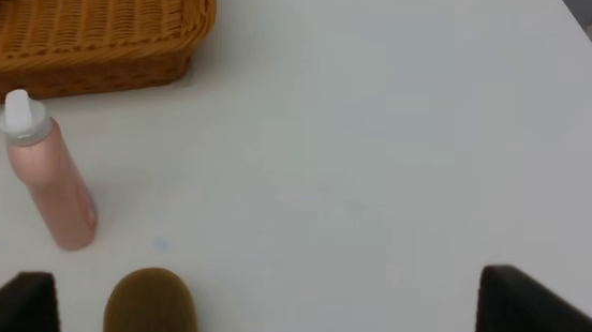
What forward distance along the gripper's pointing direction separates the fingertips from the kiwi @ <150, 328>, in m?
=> 0.198 metres.
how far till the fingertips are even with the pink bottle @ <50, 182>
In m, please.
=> 0.249 metres.
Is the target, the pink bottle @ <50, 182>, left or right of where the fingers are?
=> Left.
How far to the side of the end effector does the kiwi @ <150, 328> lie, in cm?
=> Left: 5.8 centimetres.
